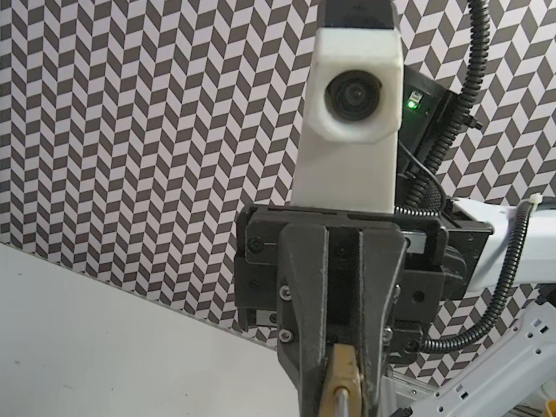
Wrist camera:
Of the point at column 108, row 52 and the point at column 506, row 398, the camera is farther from the point at column 108, row 52.
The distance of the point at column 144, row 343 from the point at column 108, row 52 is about 16.7 in.
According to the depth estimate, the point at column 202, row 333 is 27.7 in from the camera.
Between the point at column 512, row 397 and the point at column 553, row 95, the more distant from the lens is the point at column 553, row 95.
